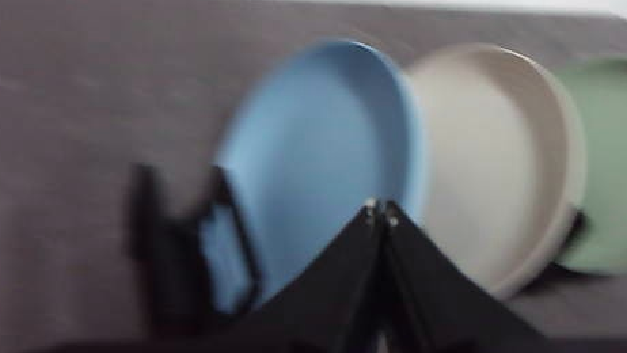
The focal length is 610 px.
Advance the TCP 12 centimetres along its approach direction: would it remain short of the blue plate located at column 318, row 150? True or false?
True.

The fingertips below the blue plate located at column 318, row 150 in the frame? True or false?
True.

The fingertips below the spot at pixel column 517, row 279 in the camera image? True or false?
False.

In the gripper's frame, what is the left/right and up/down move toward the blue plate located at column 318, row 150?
Left 44 millimetres, then down 113 millimetres.

